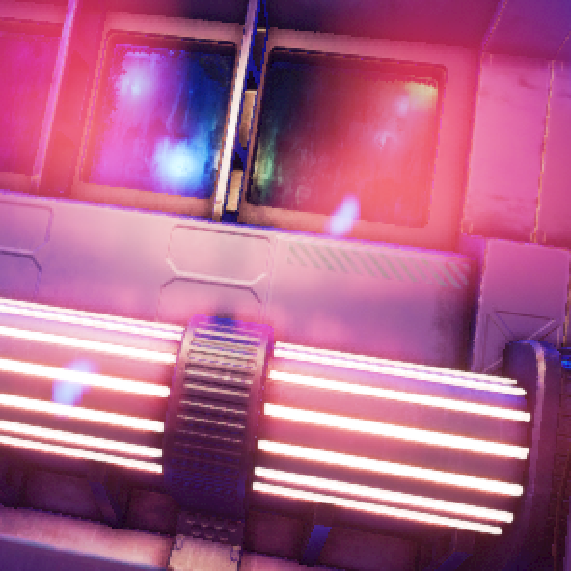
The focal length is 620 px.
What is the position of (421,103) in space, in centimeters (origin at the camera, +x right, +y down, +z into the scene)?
(92, -126, 439)

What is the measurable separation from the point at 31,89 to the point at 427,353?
10.9ft

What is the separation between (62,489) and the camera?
12.3 feet

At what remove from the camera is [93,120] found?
4254 mm

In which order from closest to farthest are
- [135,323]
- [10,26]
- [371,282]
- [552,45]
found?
1. [135,323]
2. [371,282]
3. [552,45]
4. [10,26]

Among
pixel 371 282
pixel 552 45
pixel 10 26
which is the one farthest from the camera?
pixel 10 26

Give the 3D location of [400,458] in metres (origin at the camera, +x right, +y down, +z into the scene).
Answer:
(0.50, 0.78, 2.83)

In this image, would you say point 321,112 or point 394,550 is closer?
point 394,550

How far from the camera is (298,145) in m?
4.34

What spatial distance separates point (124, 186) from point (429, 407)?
8.58 feet

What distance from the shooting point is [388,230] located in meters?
4.08

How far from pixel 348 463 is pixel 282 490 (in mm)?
380

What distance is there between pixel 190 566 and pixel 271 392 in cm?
135

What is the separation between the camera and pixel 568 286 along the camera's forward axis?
3.36 m

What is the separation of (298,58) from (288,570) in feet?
11.0

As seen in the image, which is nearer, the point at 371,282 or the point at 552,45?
the point at 371,282

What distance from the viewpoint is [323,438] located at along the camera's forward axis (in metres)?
2.83

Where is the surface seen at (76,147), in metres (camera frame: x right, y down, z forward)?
(-1.44, -0.94, 4.09)

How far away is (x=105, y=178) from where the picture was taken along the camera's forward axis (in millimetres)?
4297

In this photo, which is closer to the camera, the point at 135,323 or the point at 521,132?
the point at 135,323

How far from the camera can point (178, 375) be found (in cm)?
277

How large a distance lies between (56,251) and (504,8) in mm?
3003

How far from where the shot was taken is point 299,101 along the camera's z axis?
14.4ft
